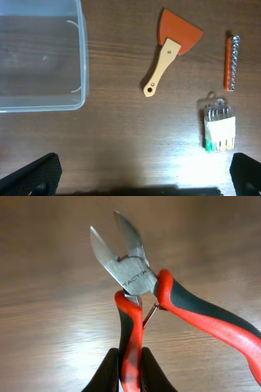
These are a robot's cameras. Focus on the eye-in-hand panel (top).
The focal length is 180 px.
Hey, which is nearer the camera, the marker pack at column 221, row 128 or the surface at column 243, row 183?
=> The surface at column 243, row 183
dist the scraper at column 169, row 54 to the marker pack at column 221, row 128? No need to be exact.
=> About 20 cm
please estimate depth for the scraper at column 169, row 54
No need to be exact.
=> About 37 cm
How far is the orange bit strip at column 231, row 62 from me, looking through this camera? No need to be exact.
=> About 38 cm
In this picture, how far from the camera is the surface at column 188, row 134? No need to be exact.
=> About 41 cm
